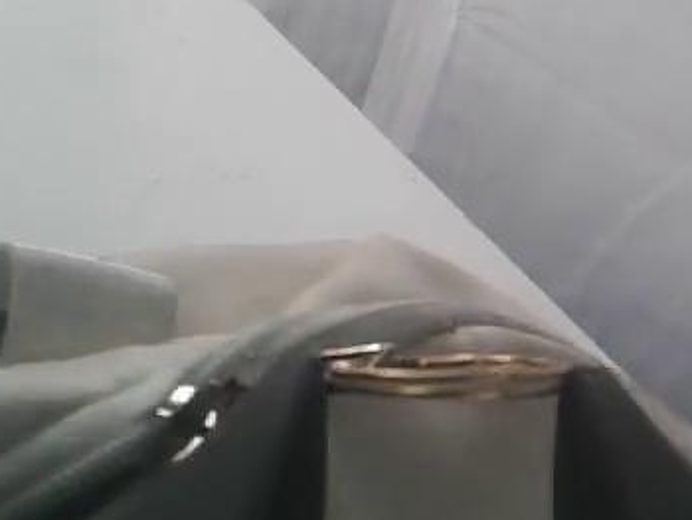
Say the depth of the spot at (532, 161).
60.2 cm
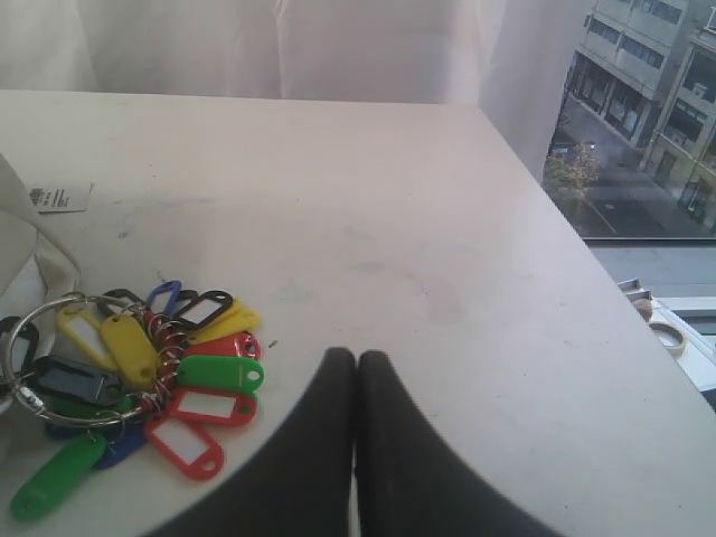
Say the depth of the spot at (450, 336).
36.4 cm
